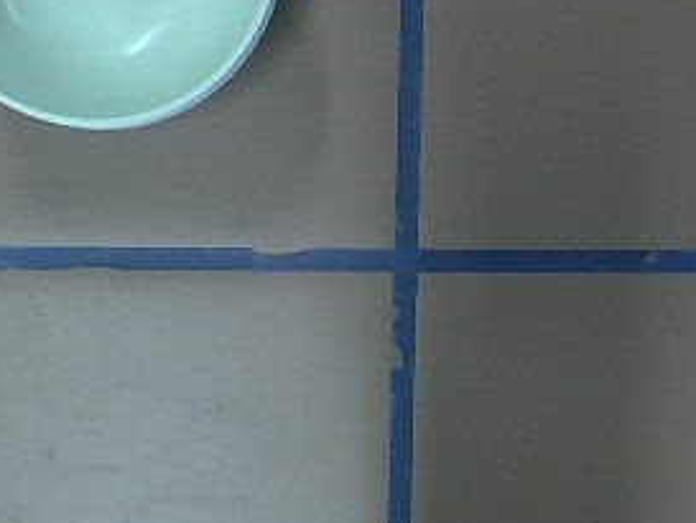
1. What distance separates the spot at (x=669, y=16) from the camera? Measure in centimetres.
Close to 50.5 centimetres.
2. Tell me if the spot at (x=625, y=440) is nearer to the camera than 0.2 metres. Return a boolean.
false
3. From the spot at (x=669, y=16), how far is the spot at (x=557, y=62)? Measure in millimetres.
They're about 49 millimetres apart.
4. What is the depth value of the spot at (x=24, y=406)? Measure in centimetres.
That's 50.6 centimetres.
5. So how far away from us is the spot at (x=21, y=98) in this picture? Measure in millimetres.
It's about 447 millimetres away.
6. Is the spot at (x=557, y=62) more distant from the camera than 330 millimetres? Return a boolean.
true
